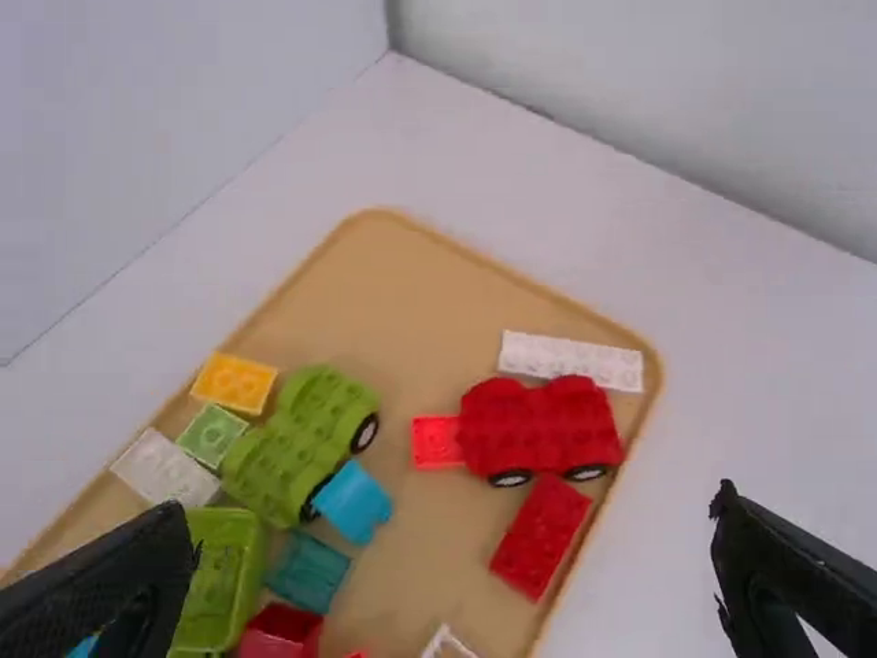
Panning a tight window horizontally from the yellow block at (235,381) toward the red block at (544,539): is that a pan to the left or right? right
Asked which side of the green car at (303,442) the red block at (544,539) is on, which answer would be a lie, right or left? left
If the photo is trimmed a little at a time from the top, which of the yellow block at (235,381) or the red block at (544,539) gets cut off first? the yellow block
